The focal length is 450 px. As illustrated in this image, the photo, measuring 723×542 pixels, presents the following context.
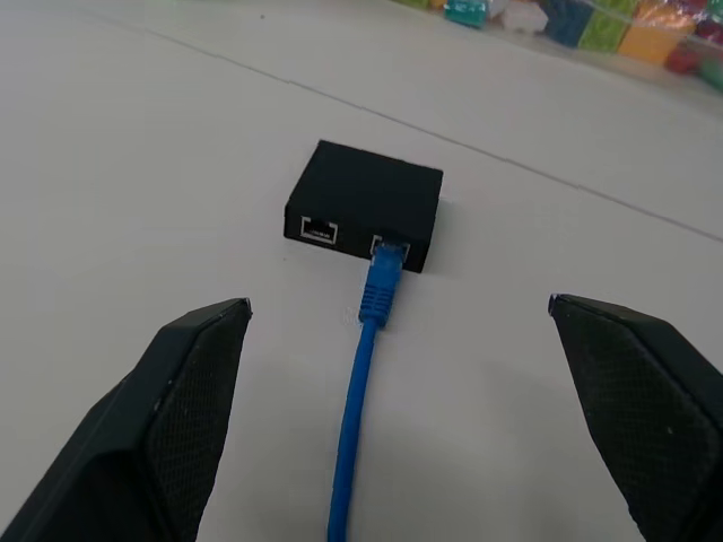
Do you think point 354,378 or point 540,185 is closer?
point 354,378

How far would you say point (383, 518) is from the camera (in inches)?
4.54

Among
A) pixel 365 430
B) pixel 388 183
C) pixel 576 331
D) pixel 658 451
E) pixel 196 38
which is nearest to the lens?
pixel 658 451

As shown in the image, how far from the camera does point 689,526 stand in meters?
0.06

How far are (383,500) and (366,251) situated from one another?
0.304 ft

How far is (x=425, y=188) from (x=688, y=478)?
14.9 cm

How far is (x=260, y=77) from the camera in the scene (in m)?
0.27

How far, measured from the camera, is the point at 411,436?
13.1 centimetres

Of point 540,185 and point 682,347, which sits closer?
point 682,347

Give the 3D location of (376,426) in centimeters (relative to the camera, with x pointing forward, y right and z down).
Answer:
(13.2, 0.6, 4.6)

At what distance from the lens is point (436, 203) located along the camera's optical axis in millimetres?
189

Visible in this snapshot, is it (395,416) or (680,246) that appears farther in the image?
(680,246)

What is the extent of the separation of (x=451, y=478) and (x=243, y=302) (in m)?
0.08

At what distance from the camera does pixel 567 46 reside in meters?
0.41

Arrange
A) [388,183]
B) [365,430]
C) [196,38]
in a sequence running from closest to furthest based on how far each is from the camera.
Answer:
[365,430] < [388,183] < [196,38]

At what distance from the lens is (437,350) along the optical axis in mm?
154

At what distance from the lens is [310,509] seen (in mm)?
113

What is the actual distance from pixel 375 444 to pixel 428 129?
189 mm

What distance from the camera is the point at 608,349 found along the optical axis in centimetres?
8.0

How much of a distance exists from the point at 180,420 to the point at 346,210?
0.402 feet

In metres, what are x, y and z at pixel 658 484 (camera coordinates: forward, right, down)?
(0.067, 0.046, 0.032)

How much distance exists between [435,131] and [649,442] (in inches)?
8.55

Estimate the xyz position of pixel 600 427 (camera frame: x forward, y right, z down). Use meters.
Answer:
(0.083, 0.046, 0.029)
